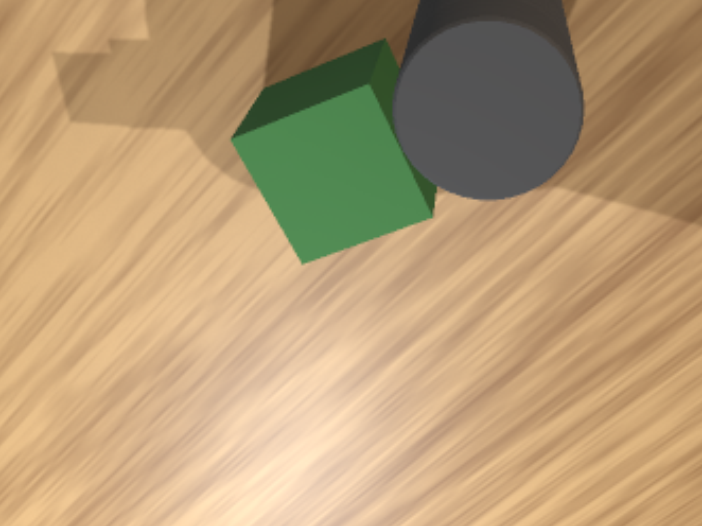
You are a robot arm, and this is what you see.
How far from the camera would you say the cylinder at (488, 77) is (cm)? Answer: roughly 17.9 cm
How far from the camera would you say the spot at (393, 367) is (cm)? Answer: roughly 30.4 cm
How far from the camera would you say the block at (334, 155) is (cm)? Answer: roughly 22.9 cm
How far from the camera would you say the spot at (104, 228) is (cm)? Answer: roughly 29.2 cm
How far from the camera would you say the spot at (652, 416) is (cm)? Answer: roughly 30.0 cm
How far from the camera would you say the spot at (442, 22) is (cm)? Answer: roughly 18.0 cm
